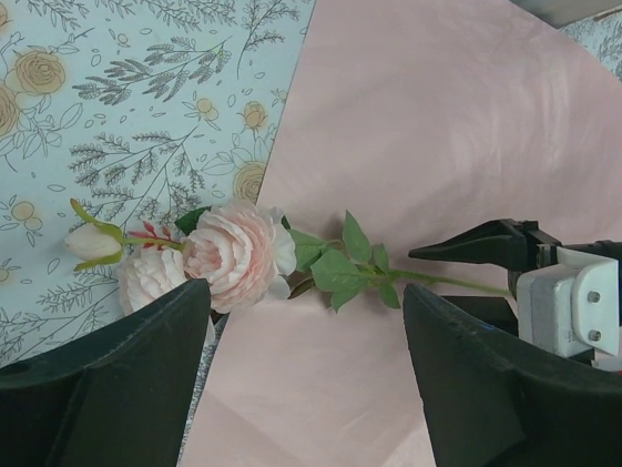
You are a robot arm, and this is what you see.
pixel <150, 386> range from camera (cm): 9.6
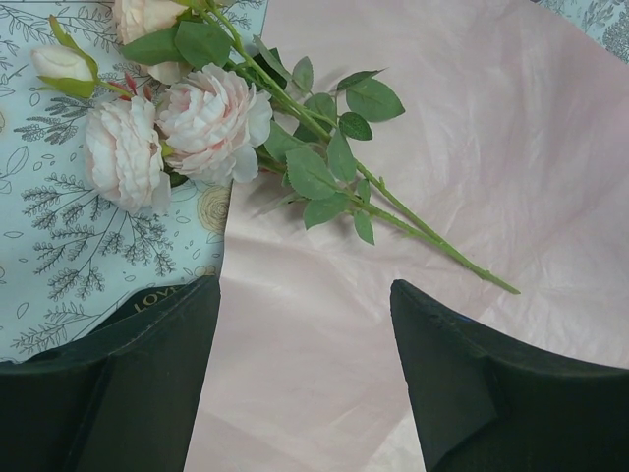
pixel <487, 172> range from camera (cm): 39.9
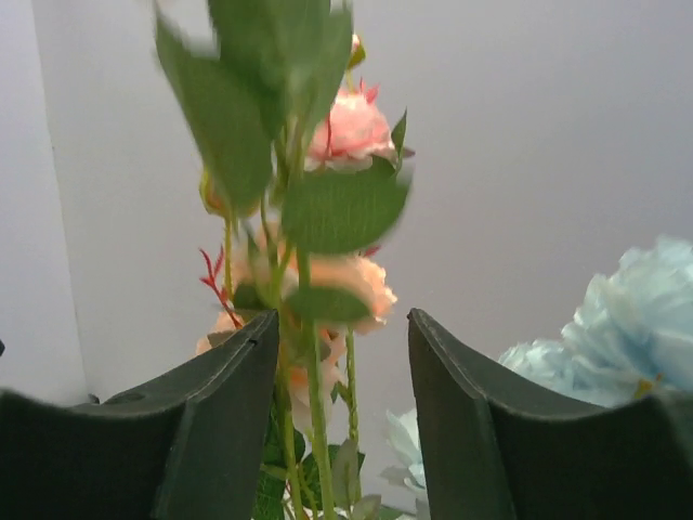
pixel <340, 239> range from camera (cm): 14.9
